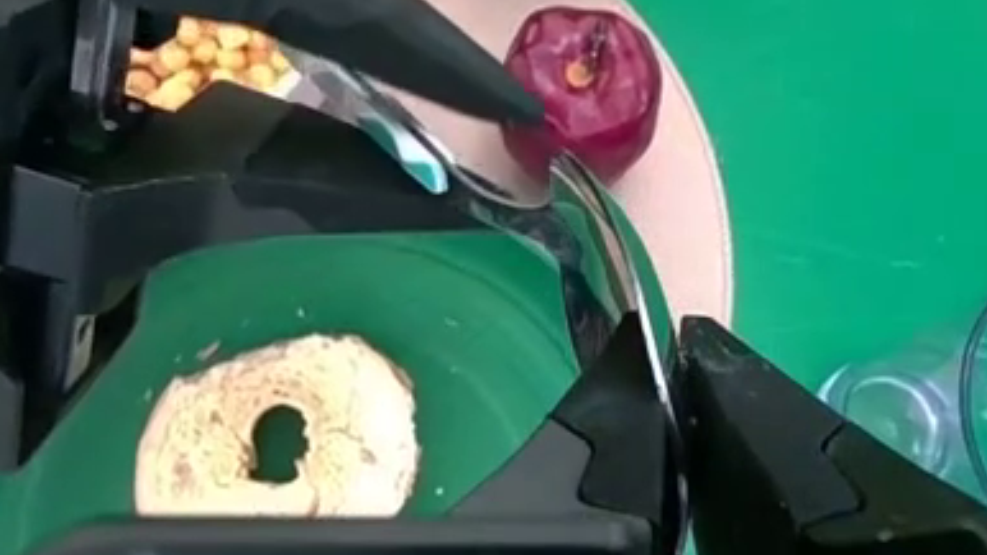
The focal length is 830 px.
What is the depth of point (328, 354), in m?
0.311
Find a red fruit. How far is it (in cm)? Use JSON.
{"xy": [586, 88], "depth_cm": 29.6}
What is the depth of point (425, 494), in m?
0.320
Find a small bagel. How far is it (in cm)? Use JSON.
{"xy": [279, 423], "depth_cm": 30.5}
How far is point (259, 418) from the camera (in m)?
0.301
